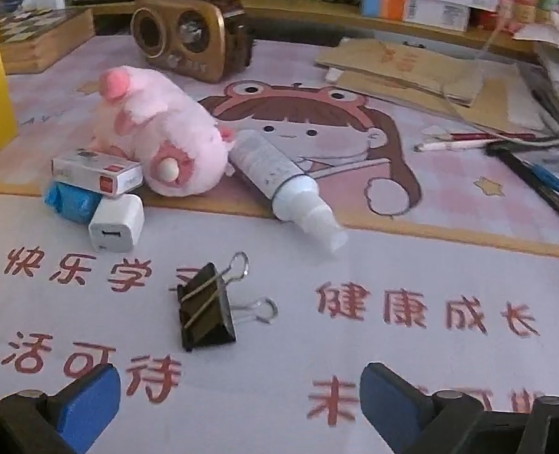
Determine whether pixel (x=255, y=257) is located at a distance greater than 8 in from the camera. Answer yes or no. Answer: yes
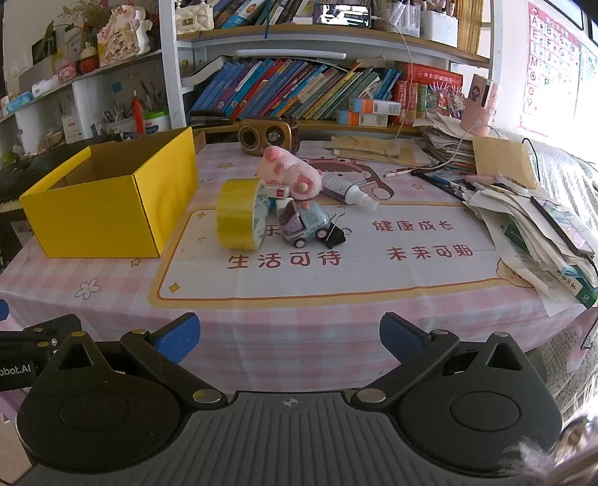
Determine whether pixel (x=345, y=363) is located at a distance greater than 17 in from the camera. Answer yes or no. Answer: no
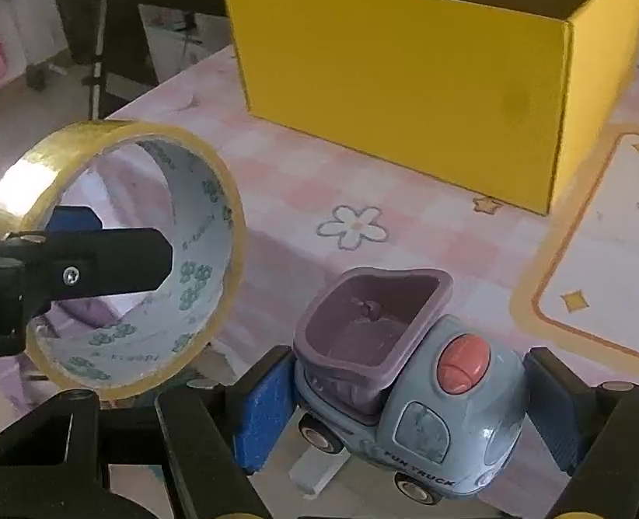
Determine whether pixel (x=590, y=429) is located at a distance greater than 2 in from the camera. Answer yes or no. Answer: yes
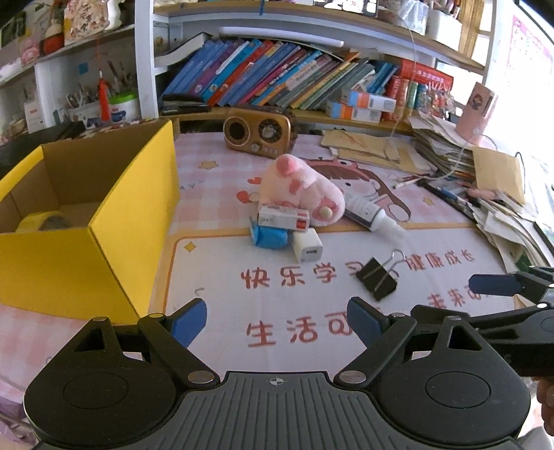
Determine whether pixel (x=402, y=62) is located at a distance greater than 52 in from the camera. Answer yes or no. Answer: no
